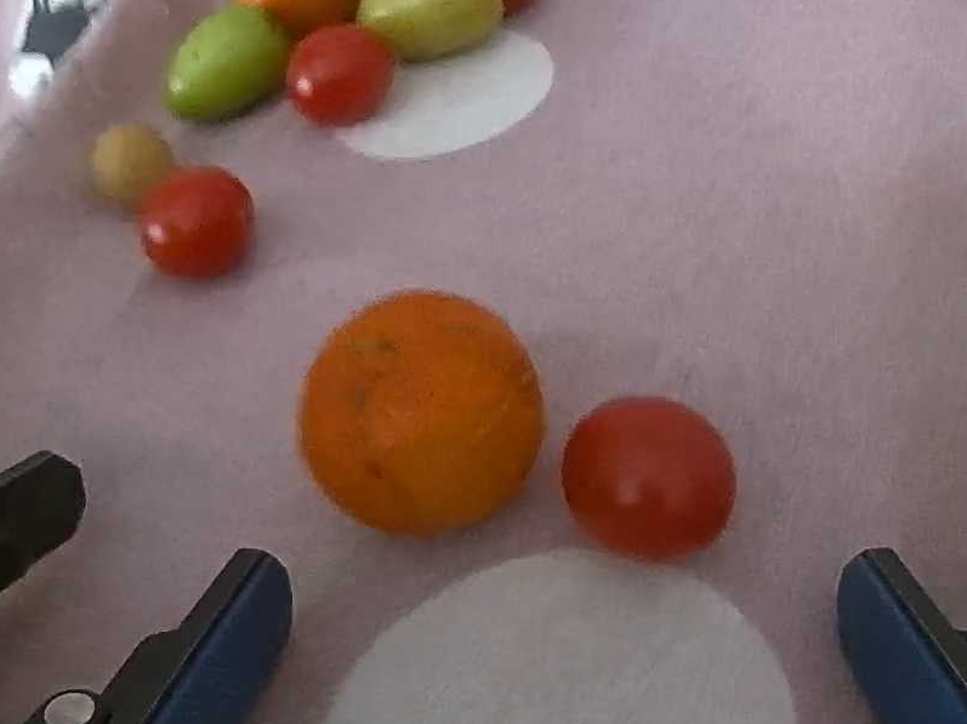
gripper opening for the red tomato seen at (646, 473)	0.03m
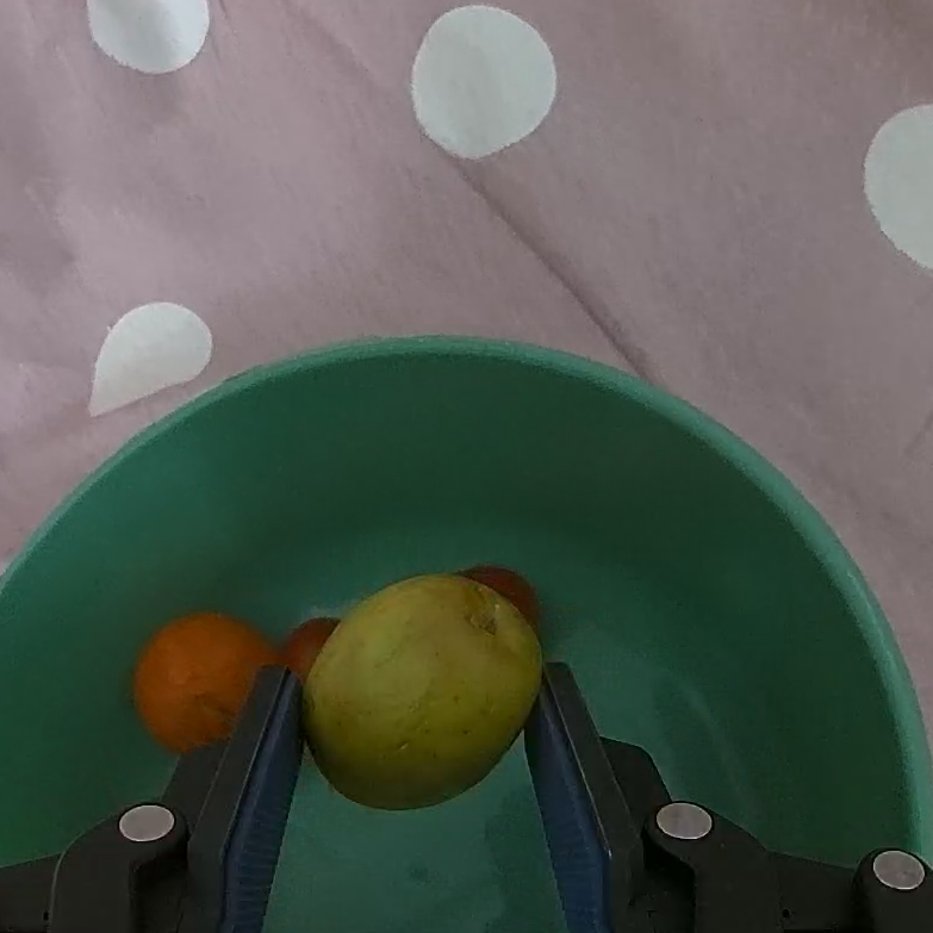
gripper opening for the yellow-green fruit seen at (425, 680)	0.03m
